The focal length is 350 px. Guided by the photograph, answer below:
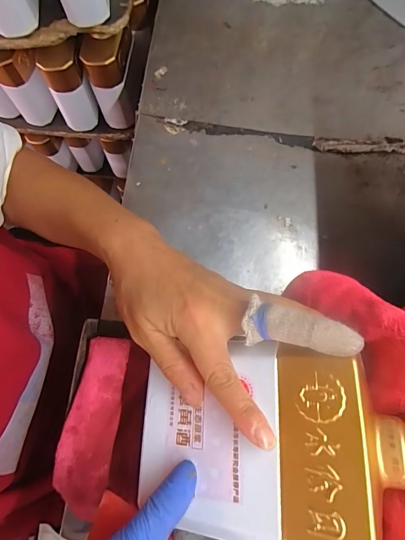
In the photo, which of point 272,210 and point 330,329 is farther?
point 272,210

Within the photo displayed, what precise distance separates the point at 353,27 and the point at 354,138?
168mm

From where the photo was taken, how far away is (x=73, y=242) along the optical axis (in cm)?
31.6

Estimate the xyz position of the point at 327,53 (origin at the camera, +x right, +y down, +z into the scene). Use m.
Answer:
(0.160, -0.280, 0.450)

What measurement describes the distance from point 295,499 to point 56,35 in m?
0.53

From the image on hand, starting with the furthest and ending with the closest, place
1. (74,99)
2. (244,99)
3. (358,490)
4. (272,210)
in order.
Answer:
1. (74,99)
2. (244,99)
3. (272,210)
4. (358,490)

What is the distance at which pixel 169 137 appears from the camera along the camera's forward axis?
1.344ft

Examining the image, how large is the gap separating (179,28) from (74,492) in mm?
521

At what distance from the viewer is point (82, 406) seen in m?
0.28

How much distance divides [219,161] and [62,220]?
19.6 cm

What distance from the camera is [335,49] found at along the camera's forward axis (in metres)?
0.45

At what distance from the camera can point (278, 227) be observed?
0.38 meters

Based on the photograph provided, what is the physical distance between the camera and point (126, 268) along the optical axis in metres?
0.24

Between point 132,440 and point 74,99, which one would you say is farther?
point 74,99

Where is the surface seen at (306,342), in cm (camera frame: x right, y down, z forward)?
(5.8, 4.0, 20.5)

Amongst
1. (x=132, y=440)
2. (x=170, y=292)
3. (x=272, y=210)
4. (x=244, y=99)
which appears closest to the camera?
(x=170, y=292)

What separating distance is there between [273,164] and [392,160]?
141 mm

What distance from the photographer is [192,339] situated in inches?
8.70

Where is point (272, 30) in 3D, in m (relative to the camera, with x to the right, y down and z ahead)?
(0.092, -0.318, 0.458)

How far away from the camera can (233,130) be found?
0.42 m

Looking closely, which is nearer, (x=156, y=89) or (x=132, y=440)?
(x=132, y=440)

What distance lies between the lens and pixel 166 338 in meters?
0.23

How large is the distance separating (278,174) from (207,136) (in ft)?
0.31
